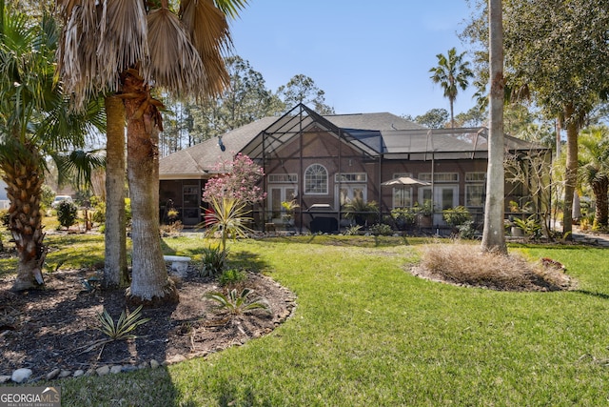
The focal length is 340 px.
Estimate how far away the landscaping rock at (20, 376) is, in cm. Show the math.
Edge pixels: (10, 376), (32, 374)
True span ~ 20.4 cm
Span in pixels = sqrt((32 - 10)**2 + (376 - 374)**2) = 22 px
Depth = focal length * true span / span in pixels = 340 * 20.4 / 22 = 315.3 cm
